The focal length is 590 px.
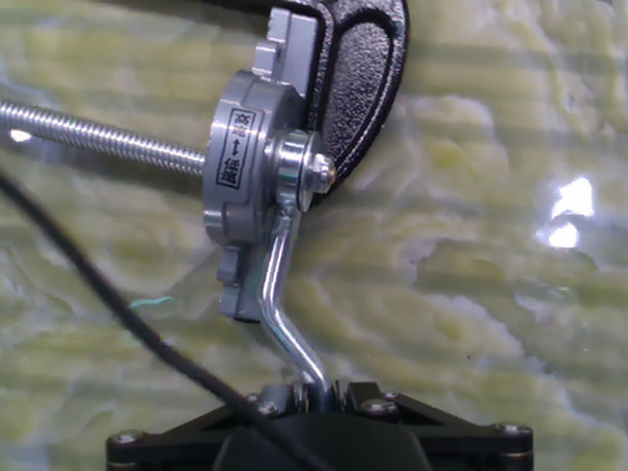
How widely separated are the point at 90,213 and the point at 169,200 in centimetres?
4.4

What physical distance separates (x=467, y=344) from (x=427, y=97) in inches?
5.19

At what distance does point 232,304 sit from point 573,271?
0.176 m

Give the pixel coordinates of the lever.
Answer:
(279, 295)

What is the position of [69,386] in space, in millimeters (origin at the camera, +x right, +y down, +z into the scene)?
(-134, 83, 331)

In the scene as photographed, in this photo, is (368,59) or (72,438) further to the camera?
(72,438)

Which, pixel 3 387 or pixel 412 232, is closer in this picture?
pixel 412 232

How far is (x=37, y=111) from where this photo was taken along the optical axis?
0.282 metres

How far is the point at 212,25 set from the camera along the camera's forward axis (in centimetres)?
31.4

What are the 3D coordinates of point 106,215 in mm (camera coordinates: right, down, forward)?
(-112, -11, 324)

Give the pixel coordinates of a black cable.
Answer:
(121, 309)

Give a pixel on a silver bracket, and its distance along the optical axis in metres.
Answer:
(246,177), 0.234 metres

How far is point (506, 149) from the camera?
0.305 meters

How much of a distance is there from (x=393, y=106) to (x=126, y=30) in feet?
0.485

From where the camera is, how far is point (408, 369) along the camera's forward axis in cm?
31.5

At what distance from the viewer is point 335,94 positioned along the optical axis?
0.290 metres

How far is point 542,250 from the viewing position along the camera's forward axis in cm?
30.6

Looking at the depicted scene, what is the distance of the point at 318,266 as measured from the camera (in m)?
0.316

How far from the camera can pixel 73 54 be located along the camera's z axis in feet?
1.054

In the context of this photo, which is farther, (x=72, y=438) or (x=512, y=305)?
(x=72, y=438)
